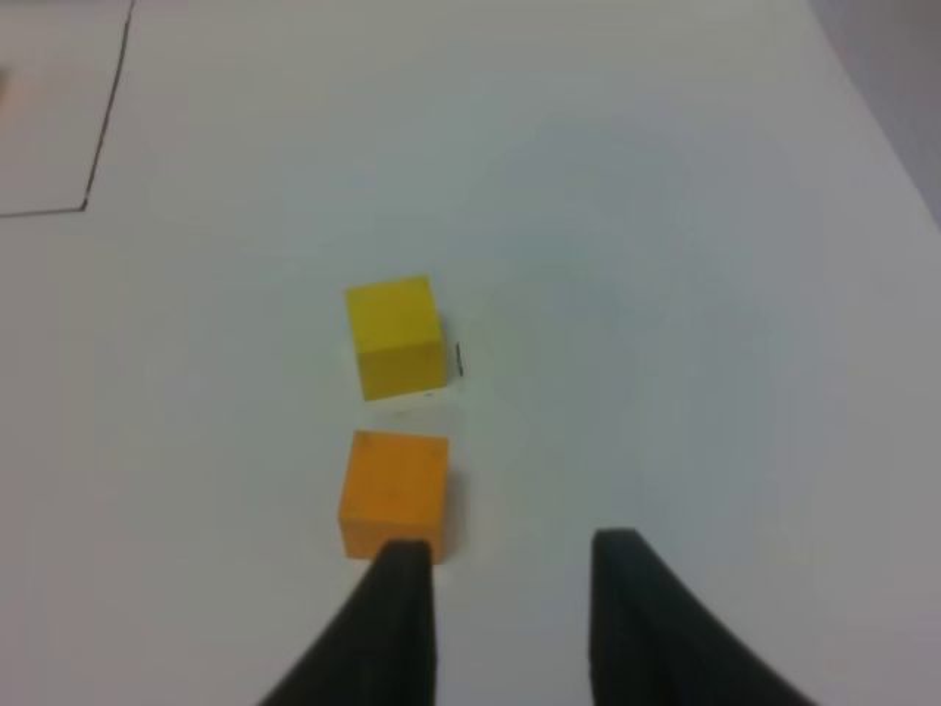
9.3 centimeters of clearance, enough for the yellow cube at [393, 316]?
A. No B. Yes
B.
